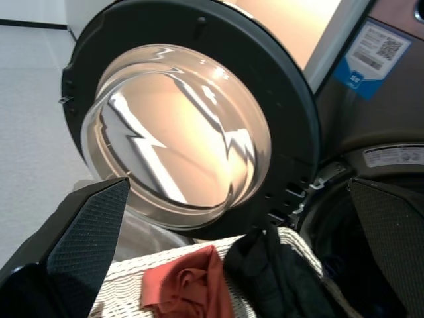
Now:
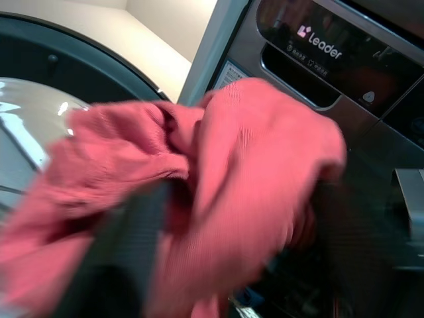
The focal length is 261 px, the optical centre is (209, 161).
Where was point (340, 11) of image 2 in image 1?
out of view
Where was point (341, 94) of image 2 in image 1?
out of view
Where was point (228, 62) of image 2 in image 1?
[367, 23]
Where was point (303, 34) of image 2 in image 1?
out of view
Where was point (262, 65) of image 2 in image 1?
[416, 16]
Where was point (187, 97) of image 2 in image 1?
[315, 65]
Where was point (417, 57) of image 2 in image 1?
out of view
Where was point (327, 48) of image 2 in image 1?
out of view
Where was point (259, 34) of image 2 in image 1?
out of view
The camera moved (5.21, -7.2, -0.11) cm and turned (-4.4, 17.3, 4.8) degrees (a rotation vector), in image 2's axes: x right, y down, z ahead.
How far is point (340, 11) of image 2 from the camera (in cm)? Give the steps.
Same point in image 1: out of view, so can't triangulate
Depth ≈ 23.6 cm
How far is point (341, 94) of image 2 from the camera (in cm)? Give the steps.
Same point in image 1: out of view, so can't triangulate
Depth ≈ 25.7 cm
